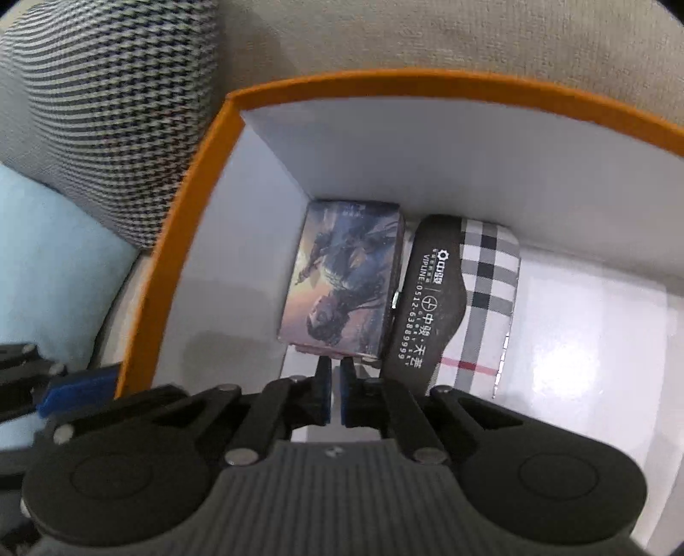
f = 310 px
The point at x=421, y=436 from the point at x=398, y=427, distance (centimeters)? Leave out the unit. 0.7
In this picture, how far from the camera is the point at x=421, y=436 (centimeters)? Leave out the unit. 6.3
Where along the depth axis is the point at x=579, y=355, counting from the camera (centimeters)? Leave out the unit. 13.8
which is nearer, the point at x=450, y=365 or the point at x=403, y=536 point at x=403, y=536
